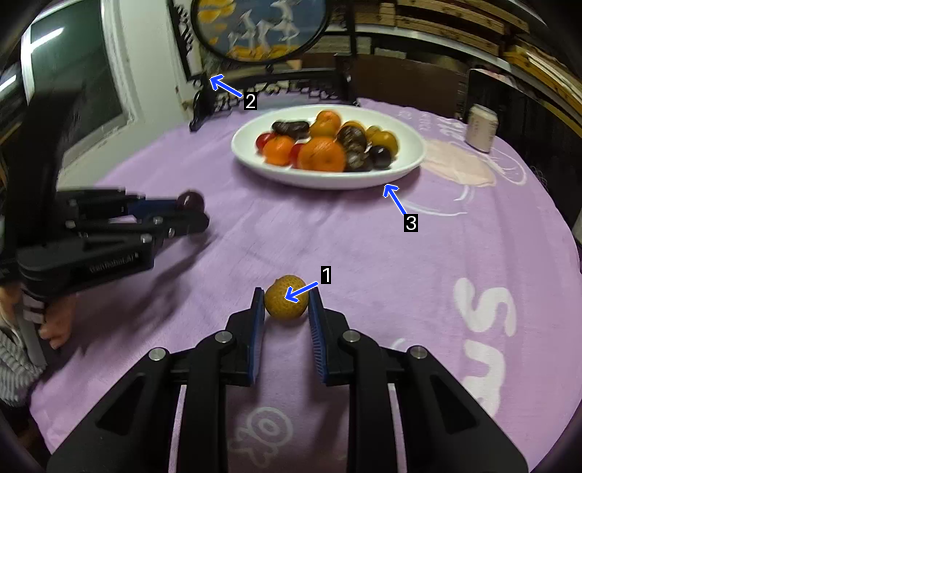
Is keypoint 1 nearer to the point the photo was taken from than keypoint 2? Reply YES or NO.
YES.
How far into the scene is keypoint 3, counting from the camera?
8.8 inches.
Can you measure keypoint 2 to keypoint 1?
62.7 inches.
